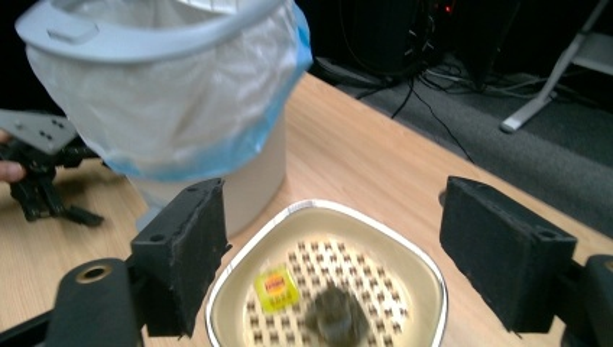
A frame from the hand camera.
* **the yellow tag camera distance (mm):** 237
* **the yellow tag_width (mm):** 28
